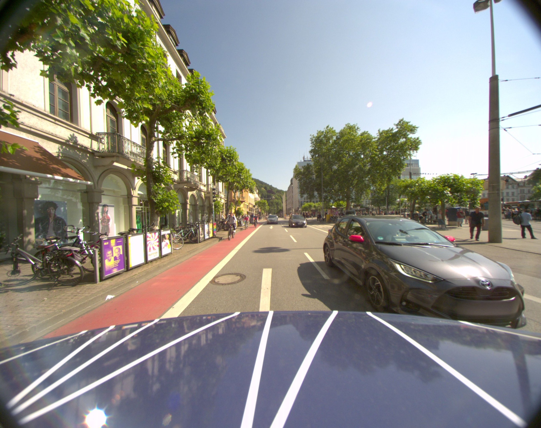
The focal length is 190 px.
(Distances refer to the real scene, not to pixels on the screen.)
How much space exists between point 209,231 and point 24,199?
280 inches

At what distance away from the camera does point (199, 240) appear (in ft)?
33.3

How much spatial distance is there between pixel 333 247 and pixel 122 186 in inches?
484

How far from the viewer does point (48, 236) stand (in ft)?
25.5

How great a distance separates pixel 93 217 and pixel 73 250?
5961 millimetres

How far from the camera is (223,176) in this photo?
56.0 ft

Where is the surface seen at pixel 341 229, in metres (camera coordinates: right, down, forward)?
(1.80, 0.36, 4.92)

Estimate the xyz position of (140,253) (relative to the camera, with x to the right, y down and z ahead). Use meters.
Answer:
(-3.84, 1.10, 5.57)

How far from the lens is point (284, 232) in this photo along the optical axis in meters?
18.6

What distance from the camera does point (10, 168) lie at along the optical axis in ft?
15.8

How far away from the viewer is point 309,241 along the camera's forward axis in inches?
476

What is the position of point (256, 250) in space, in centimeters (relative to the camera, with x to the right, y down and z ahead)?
(-71, 159, 883)

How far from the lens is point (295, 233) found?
57.7 feet

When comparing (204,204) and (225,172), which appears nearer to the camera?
(225,172)

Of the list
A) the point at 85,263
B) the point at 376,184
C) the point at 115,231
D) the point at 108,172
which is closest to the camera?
the point at 85,263

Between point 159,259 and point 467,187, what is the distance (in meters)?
24.4

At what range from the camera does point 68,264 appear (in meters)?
3.97

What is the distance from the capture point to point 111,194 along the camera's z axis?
36.6 ft

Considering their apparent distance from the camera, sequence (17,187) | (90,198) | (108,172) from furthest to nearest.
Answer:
(108,172) → (90,198) → (17,187)

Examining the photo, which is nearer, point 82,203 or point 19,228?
point 19,228

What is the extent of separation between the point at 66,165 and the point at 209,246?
680 cm

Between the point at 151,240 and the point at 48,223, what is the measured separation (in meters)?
5.50

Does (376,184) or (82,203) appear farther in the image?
(376,184)
